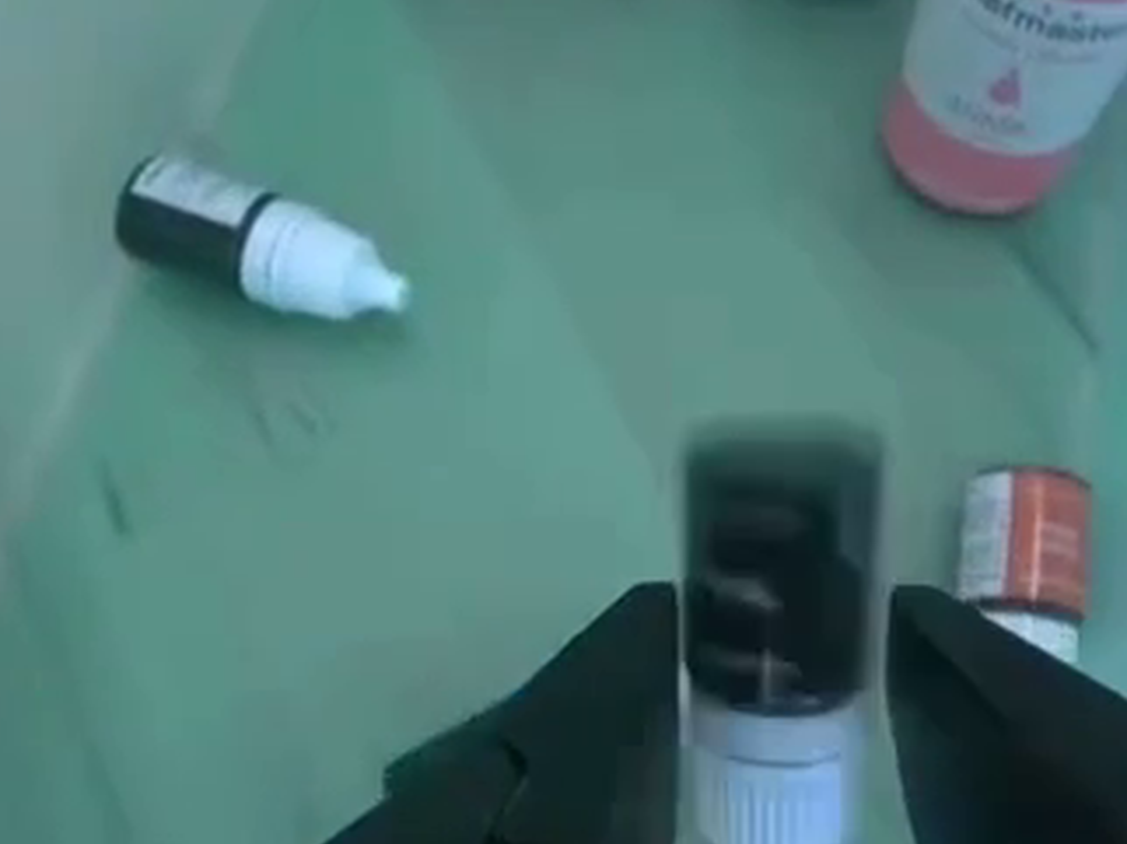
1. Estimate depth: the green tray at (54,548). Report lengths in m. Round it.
about 0.18 m
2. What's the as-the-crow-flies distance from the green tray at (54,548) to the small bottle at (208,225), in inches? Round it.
about 2 in
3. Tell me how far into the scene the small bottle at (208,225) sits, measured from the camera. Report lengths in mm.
about 184 mm
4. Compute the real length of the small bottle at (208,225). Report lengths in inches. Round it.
about 2 in
